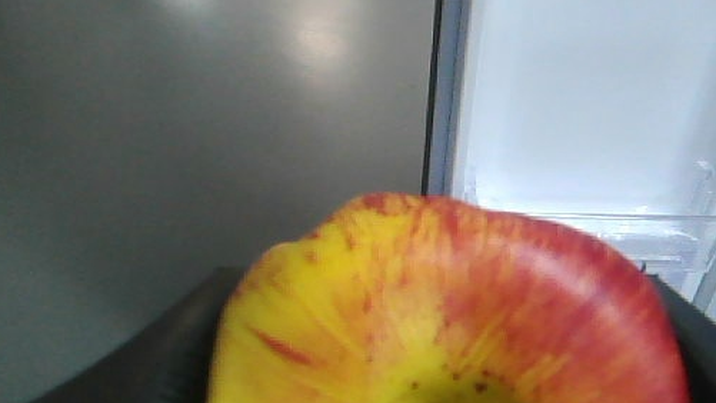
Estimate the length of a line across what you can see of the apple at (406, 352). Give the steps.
True size ≈ 5.8 cm
Endpoints: (215, 352), (678, 352)
Apparent size = 678 − 215 = 463 px
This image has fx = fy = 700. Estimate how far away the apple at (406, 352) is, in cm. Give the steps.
Distance = focal length × true size / apparent size = 700 × 5.8 / 463 = 8.8 cm
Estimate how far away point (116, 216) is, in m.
1.752
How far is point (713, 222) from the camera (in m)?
0.763
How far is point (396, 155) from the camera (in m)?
2.019
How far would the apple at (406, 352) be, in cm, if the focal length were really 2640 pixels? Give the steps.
Distance = focal length × true size / apparent size = 2640 × 5.8 / 463 = 33.1 cm
